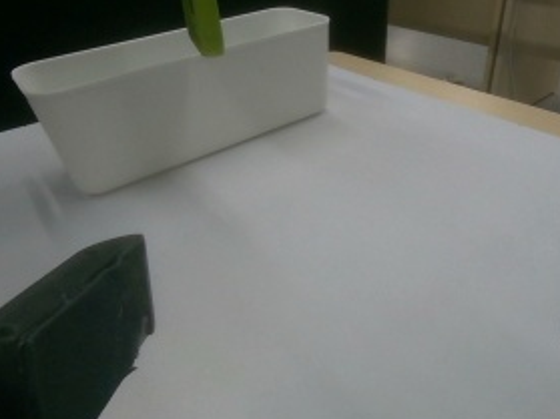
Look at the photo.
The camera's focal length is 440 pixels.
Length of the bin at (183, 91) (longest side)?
around 25.3 cm
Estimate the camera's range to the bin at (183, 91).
Roughly 36.3 cm from the viewpoint.
